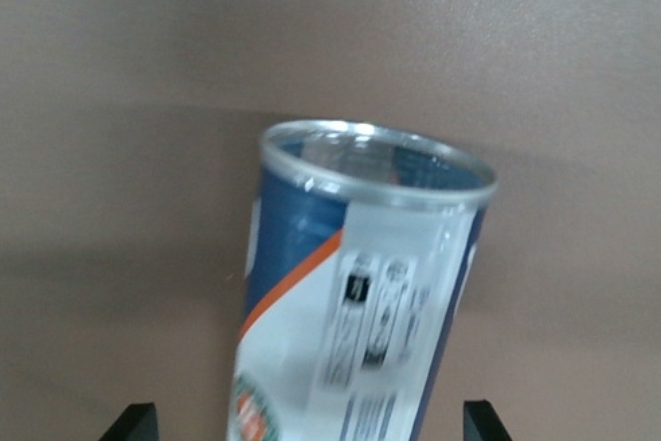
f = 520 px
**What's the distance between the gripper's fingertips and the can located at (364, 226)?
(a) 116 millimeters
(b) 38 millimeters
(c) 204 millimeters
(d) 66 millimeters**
d

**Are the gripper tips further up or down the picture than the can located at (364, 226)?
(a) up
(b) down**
b

